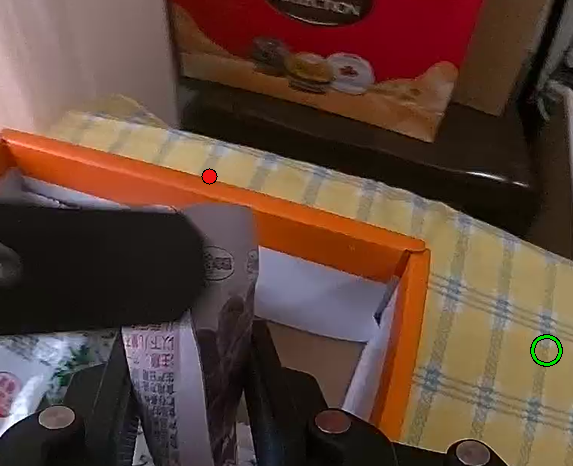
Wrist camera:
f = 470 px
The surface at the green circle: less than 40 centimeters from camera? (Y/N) Y
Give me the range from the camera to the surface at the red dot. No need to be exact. roughly 25 centimeters
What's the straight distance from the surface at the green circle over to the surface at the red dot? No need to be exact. roughly 21 centimeters
